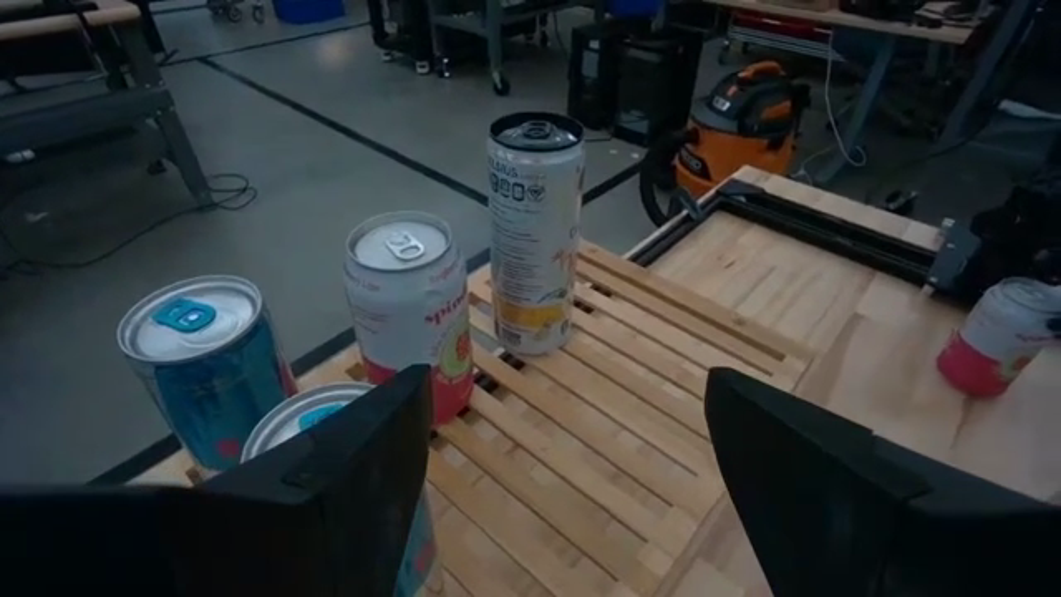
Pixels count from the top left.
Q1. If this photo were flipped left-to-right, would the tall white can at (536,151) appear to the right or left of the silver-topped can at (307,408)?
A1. Left.

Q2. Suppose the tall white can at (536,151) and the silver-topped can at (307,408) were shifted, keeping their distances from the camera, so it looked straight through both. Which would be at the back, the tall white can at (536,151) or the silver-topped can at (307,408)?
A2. The tall white can.

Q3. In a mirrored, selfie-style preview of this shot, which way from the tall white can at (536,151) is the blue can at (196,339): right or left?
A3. Right.

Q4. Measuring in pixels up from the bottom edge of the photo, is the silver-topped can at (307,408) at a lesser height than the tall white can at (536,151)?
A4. Yes.

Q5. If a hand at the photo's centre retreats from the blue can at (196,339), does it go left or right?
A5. Right.

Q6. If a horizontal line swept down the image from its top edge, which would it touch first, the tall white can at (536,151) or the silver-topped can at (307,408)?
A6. The tall white can.

